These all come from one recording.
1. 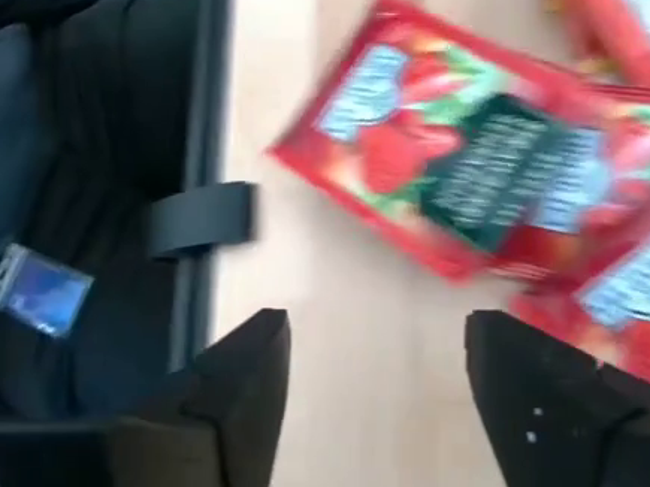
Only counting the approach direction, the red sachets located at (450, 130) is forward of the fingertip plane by 5.3 cm.
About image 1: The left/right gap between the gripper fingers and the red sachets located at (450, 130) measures 2.5 cm to the right.
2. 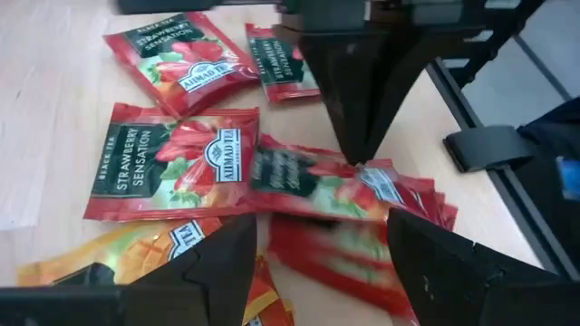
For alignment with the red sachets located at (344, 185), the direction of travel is right.
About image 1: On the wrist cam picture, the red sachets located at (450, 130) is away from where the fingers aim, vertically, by 3.5 cm up.
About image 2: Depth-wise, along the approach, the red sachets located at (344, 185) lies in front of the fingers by 2.4 cm.
